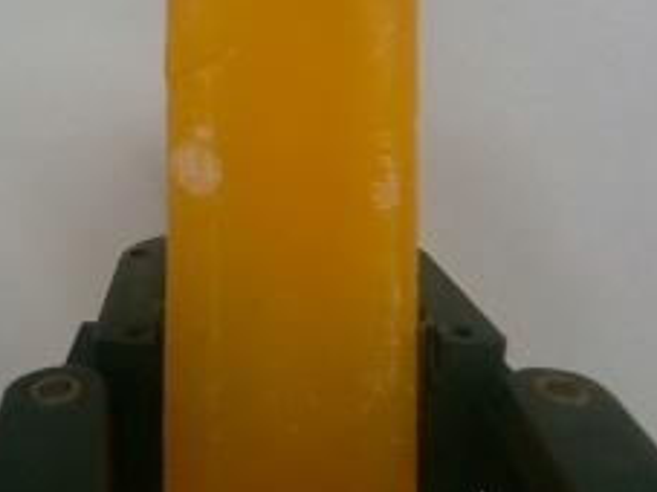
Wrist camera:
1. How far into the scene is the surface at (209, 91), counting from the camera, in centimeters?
Roughly 7.5 centimeters.
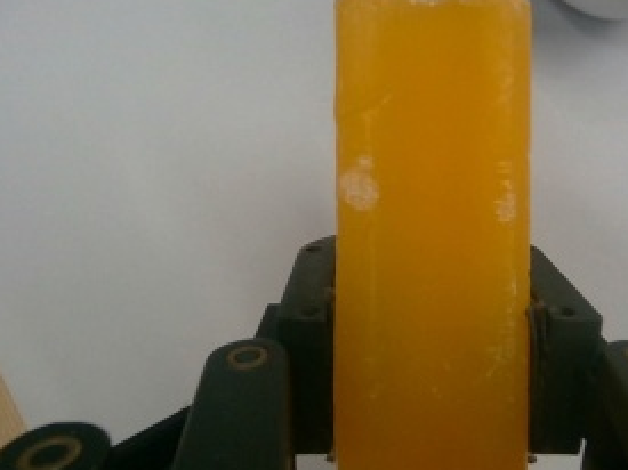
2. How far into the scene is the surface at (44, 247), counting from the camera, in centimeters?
Roughly 20.9 centimeters.
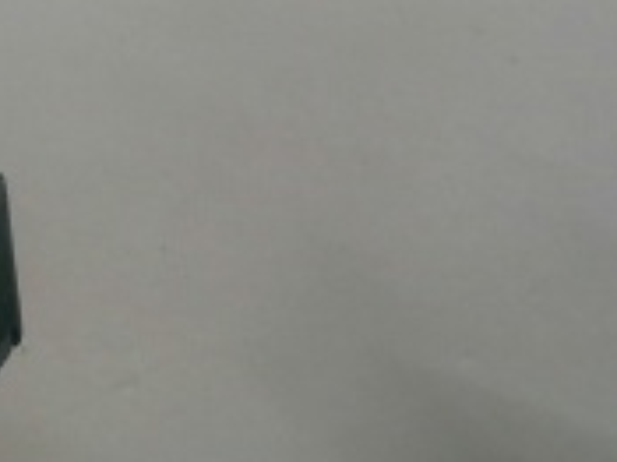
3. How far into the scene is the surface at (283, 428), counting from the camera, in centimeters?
Roughly 14.2 centimeters.
